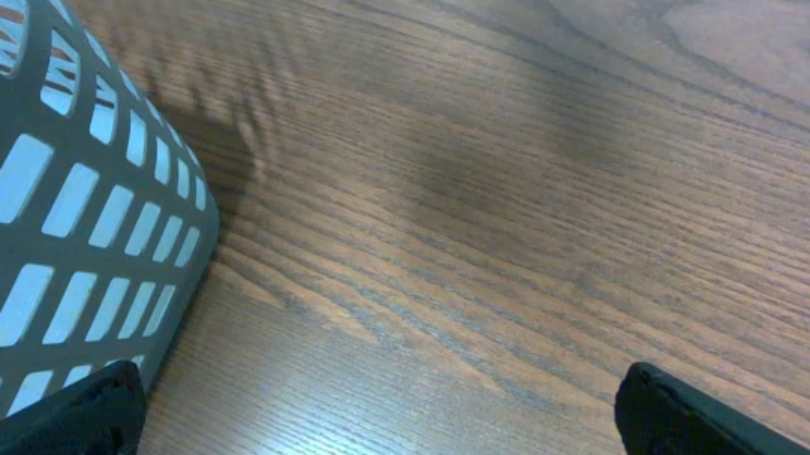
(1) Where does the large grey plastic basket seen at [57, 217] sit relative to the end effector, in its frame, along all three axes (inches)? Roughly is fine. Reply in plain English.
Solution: 4 inches to the left, 0 inches up and 3 inches forward, relative to the hand.
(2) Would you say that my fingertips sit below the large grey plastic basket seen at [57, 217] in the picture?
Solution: Yes.
